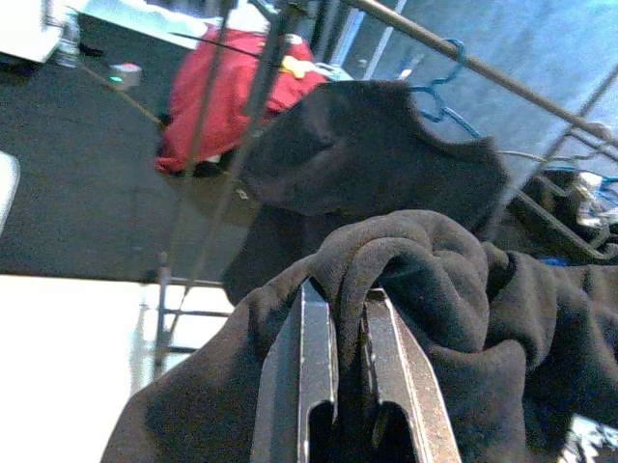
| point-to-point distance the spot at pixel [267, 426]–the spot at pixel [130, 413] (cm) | 7 |
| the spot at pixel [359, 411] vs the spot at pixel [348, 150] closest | spot at pixel [359, 411] |
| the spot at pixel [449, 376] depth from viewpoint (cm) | 10 |
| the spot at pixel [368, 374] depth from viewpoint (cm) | 7 |
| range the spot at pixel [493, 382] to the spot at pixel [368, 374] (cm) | 5 |
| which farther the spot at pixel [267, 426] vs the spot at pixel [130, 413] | spot at pixel [130, 413] |
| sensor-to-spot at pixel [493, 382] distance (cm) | 10 |
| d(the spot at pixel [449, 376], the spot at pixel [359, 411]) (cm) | 4 |
